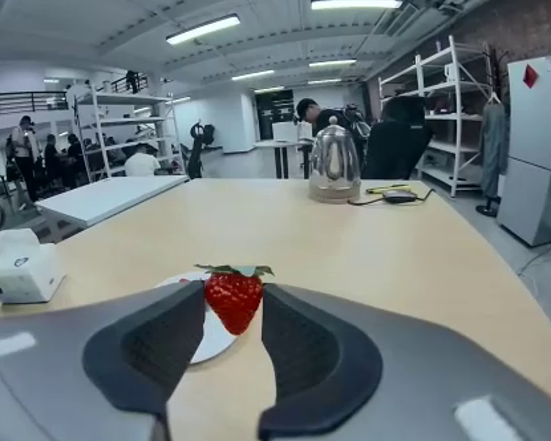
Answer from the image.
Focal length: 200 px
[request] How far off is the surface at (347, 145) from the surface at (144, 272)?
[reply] I'd say 56.2 cm.
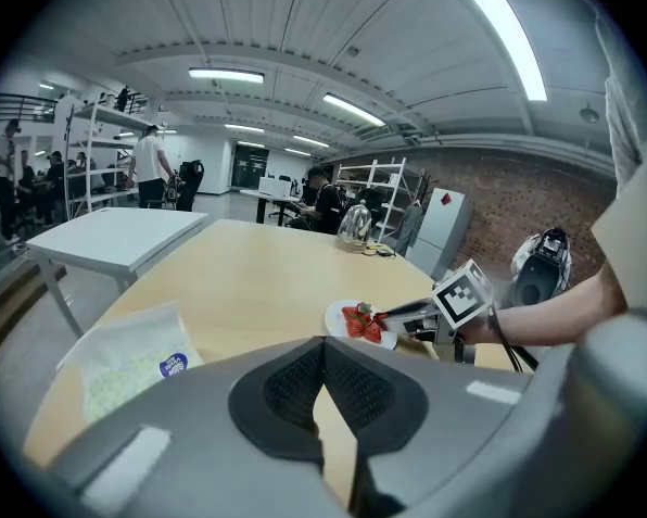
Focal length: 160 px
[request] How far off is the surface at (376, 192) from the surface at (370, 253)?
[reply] I'd say 80.6 cm.
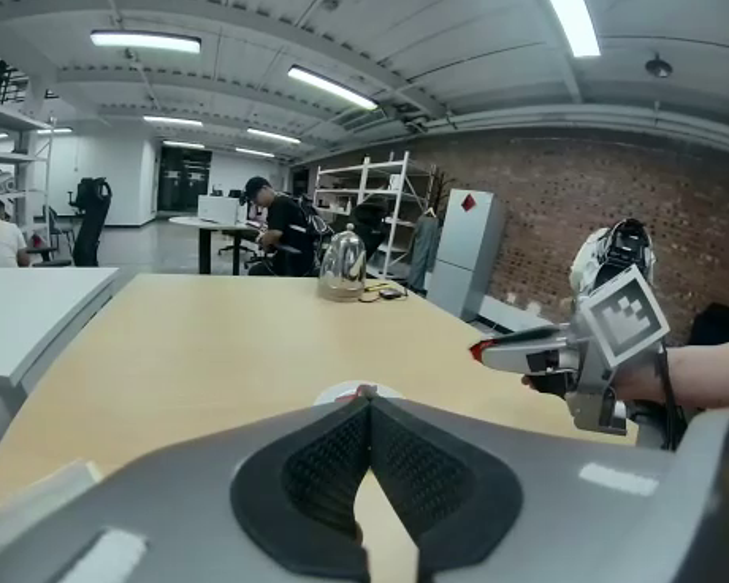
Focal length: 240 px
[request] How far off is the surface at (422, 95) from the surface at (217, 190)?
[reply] I'd say 472.1 cm.
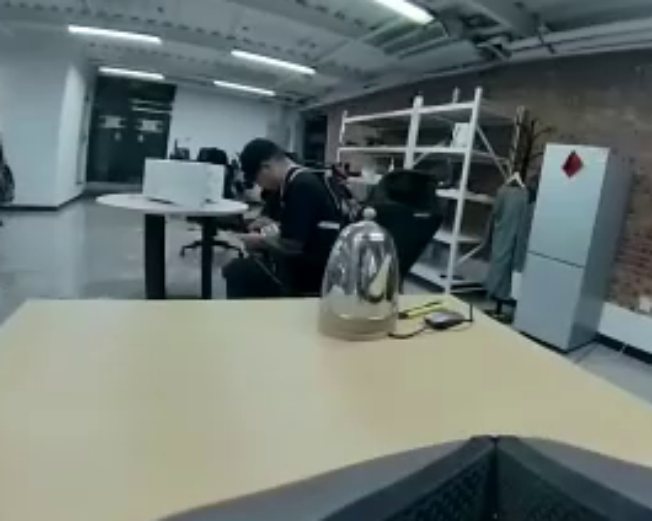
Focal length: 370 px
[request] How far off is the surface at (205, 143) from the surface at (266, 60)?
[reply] I'd say 172.6 cm.
